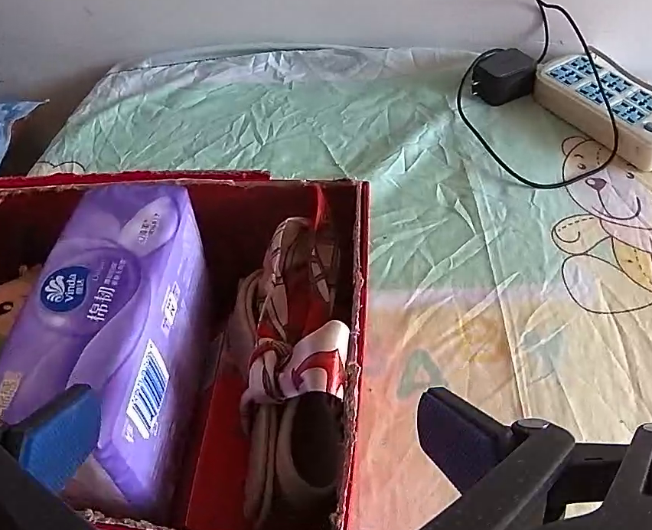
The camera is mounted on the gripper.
### What's the additional depth of the spot at pixel [442, 77] compared with the spot at pixel [338, 442]? Give it in cm.
36.0

### Give the depth of the spot at pixel [604, 172] relative to the camera. Give it in cm.
46.6

### So is the spot at pixel [586, 356] further from the camera than 10 cm, would you say?
yes

### distance camera the spot at pixel [19, 67]
Give it in cm.
66.0

